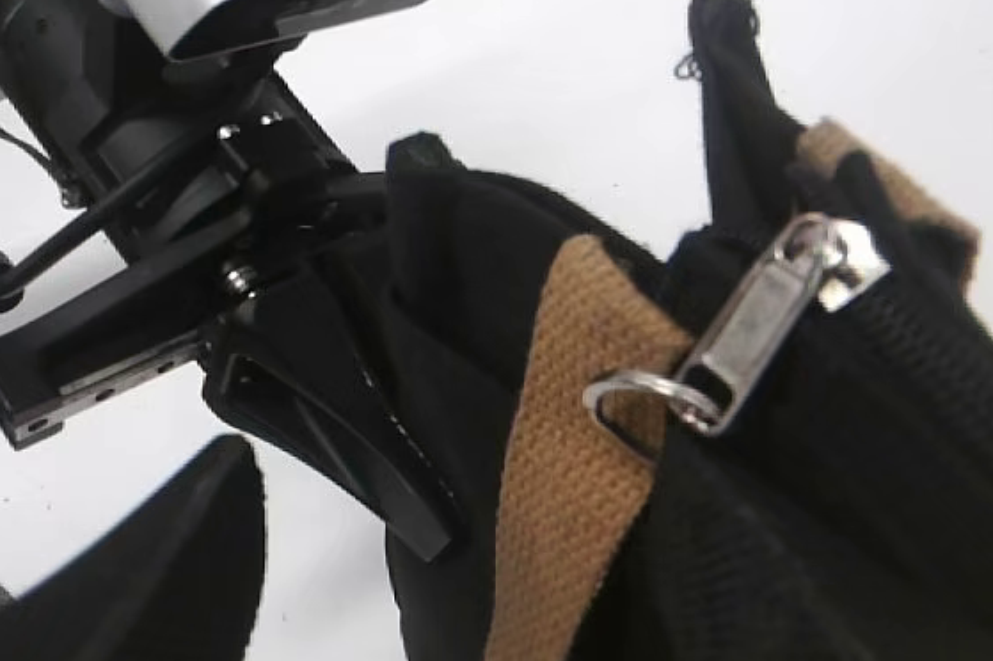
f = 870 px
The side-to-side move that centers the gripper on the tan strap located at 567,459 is 19 mm right.
